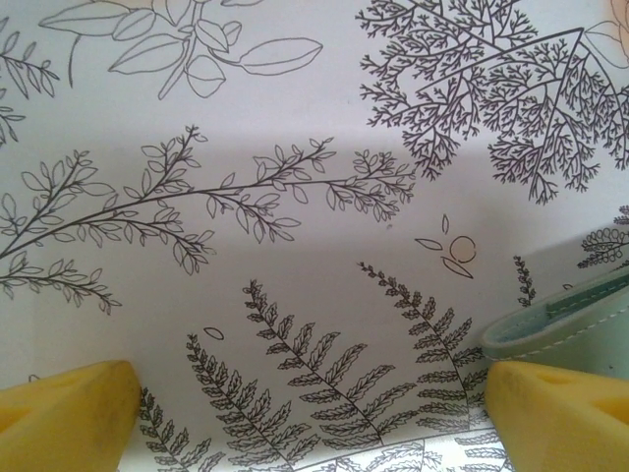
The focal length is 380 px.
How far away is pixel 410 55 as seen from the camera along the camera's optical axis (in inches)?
3.84

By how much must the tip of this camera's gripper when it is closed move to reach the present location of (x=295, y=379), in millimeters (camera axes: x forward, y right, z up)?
(5, -8, -2)

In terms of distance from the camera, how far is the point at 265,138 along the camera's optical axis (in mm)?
94

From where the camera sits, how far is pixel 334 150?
9.7cm

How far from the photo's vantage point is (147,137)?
91mm

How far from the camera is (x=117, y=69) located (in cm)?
8.9

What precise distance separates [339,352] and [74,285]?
67 millimetres

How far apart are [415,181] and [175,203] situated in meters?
0.060

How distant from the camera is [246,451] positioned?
9.8 cm

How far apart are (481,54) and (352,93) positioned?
36 millimetres

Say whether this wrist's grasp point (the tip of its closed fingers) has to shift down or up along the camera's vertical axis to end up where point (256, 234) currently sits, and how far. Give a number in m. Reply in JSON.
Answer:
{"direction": "up", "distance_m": 0.035}

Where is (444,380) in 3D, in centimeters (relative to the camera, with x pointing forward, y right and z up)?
(10.4, 3.5, -3.9)

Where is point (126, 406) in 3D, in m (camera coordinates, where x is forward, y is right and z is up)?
(0.088, -0.045, -0.039)

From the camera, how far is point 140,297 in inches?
3.66

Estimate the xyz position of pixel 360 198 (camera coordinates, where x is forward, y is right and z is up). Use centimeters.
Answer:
(9.8, 1.1, 1.0)

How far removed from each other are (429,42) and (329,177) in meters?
0.044

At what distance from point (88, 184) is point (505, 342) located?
0.352ft

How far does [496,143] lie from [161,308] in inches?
3.79

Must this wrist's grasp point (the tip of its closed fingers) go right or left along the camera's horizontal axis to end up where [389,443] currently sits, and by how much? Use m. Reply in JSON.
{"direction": "right", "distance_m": 0.018}

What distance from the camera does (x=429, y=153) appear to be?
0.100 metres

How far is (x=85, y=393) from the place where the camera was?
7.3cm

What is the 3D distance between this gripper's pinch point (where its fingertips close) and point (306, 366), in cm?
0.7
